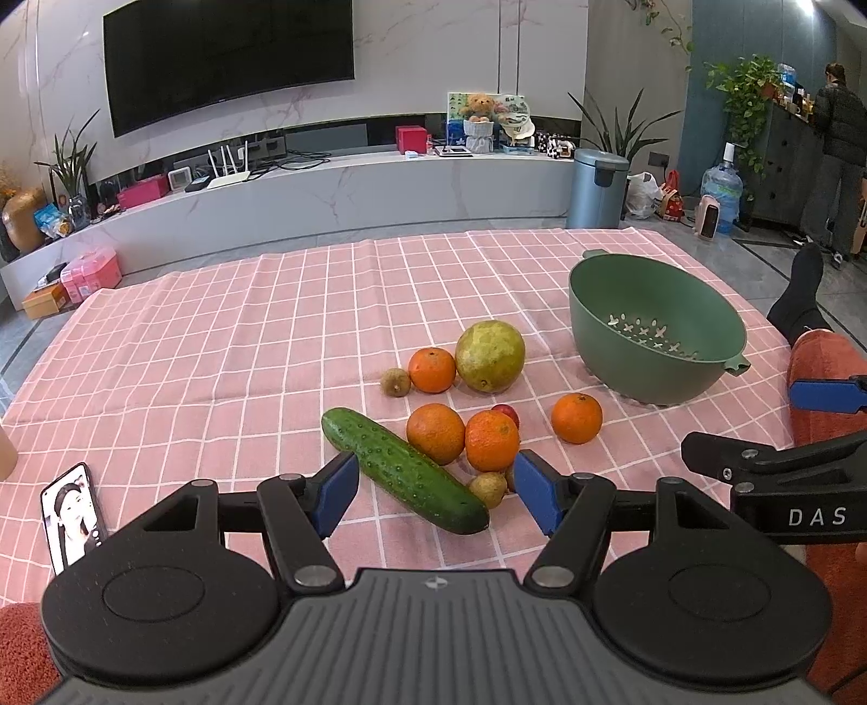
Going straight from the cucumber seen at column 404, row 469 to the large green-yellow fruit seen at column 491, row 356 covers 4.9 in.
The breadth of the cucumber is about 1.4 in.
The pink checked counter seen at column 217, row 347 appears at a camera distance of 16.7 in.
